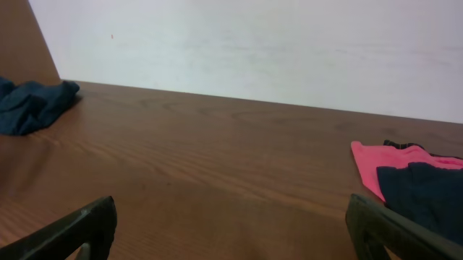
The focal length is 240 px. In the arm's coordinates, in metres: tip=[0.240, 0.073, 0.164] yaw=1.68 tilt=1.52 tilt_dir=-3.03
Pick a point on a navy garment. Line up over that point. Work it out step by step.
Navy garment: at (422, 188)
Going straight down, the gripper lands: below the image
Offset right in the image ≈ 0.252 m
Offset up in the image ≈ 0.177 m
Image right, in the arm's axes = (cos(yaw), sin(yaw)) = (cos(1.68), sin(1.68)) = (-0.109, 0.994)
Image up, in the arm's axes = (-sin(yaw), cos(yaw)) = (-0.994, -0.109)
Move = offset right × image right + offset up × image up = 0.252 × (-0.109, 0.994) + 0.177 × (-0.994, -0.109) = (-0.203, 0.231) m
New position = tip + move = (0.240, 0.073) + (-0.203, 0.231) = (0.037, 0.304) m
Length of the move = √((-0.203)² + 0.231²) = 0.308 m
Already lined up (within 0.02 m)? 0.308 ≥ 0.02, so no
